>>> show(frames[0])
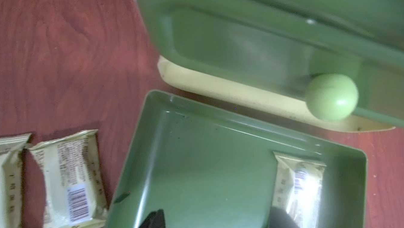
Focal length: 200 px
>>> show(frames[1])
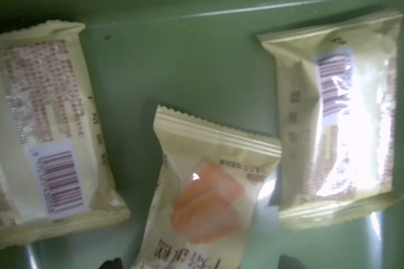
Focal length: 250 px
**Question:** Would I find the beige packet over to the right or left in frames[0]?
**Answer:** Left.

